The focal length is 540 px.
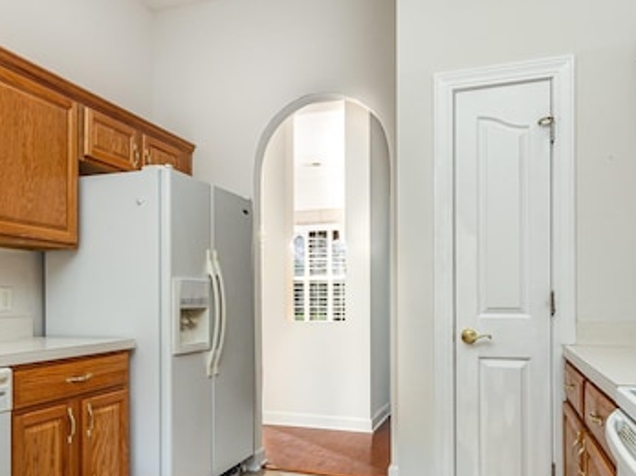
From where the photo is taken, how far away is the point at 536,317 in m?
2.35

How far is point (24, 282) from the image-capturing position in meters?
2.71

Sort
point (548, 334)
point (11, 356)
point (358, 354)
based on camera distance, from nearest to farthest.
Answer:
point (11, 356) → point (548, 334) → point (358, 354)

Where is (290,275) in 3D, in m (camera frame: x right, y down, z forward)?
(-0.25, 0.36, 4.89)

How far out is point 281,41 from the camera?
363 cm

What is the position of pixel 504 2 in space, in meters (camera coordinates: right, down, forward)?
(0.83, -1.03, 2.53)

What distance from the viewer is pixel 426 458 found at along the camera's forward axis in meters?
2.44

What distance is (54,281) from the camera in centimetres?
276

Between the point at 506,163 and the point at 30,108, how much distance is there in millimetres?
2124

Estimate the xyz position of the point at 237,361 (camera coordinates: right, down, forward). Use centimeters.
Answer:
(-49, 75, 318)

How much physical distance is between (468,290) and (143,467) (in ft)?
5.79

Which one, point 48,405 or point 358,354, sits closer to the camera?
point 48,405

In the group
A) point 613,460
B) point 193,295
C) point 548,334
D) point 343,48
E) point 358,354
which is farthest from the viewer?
point 358,354

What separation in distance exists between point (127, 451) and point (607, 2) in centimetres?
294

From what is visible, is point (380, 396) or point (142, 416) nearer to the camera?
point (142, 416)

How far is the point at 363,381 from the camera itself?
14.9 ft

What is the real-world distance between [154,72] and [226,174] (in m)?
0.96

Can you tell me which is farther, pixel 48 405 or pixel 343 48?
pixel 343 48

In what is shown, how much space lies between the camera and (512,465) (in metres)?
2.31

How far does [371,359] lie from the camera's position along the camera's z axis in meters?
4.54

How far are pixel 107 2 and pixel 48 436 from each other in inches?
106

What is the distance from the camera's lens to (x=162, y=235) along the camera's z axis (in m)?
2.60

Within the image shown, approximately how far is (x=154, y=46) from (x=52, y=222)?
188 centimetres
